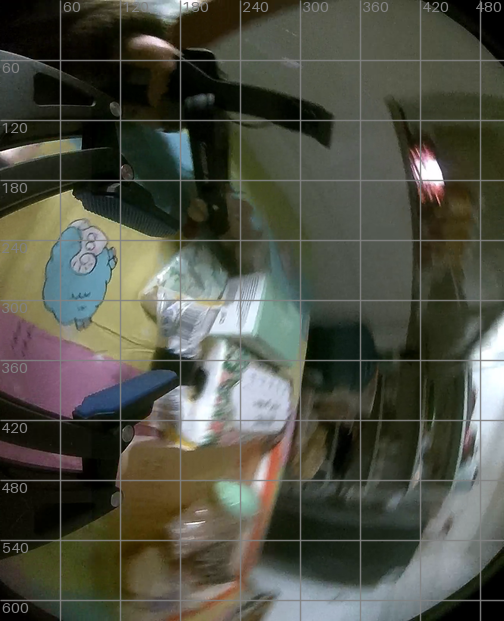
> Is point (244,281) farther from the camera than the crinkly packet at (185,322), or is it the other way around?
Point (244,281).
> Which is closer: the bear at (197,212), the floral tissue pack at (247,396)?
The floral tissue pack.
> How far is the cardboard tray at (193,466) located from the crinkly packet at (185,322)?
0.151 m.
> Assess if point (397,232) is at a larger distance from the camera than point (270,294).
Yes.
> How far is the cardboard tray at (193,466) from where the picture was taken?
0.193 m.
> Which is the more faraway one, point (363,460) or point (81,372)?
Point (363,460).
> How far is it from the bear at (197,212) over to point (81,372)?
0.174 m.
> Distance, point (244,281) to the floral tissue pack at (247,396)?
0.104 m.
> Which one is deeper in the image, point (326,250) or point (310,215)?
Point (326,250).
